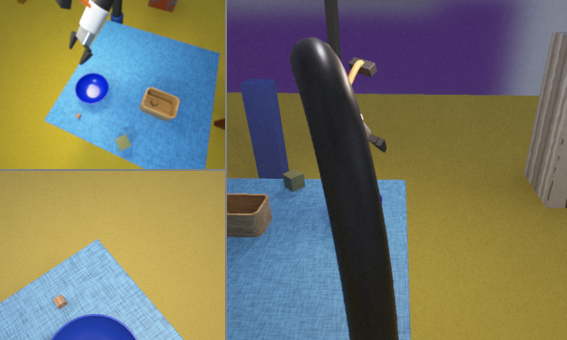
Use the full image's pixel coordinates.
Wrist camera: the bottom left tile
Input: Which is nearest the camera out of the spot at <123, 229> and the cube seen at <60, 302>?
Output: The cube seen at <60, 302>
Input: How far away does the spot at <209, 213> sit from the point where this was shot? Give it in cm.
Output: 158.6cm
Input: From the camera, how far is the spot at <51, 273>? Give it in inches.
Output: 19.7in
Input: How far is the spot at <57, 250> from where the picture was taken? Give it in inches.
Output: 61.1in
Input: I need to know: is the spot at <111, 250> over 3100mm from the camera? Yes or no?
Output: No
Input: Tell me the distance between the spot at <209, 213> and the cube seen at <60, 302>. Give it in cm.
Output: 143.6cm
